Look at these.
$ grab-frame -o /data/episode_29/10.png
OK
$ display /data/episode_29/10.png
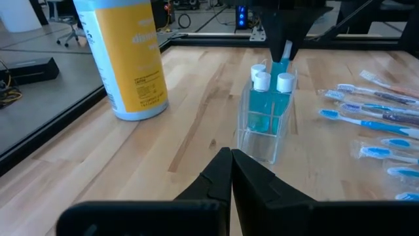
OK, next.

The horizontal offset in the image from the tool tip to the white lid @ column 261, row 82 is 63 mm to the right.
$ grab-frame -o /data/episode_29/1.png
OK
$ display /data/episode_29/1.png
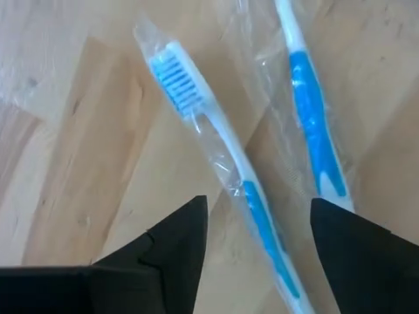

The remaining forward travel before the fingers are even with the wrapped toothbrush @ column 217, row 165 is 25 mm.
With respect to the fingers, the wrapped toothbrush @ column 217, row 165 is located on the left.
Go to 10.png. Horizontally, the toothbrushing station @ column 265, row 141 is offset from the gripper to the right.
